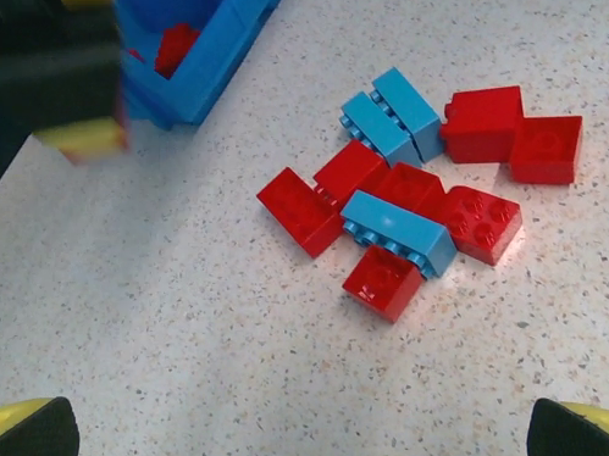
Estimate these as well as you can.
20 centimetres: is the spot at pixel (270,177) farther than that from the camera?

yep

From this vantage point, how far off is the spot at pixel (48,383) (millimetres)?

379 millimetres

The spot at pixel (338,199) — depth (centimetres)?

29.8 centimetres

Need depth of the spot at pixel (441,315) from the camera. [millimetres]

263 millimetres

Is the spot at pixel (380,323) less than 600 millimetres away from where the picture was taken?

yep

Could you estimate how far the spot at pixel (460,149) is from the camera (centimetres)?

29.6 centimetres

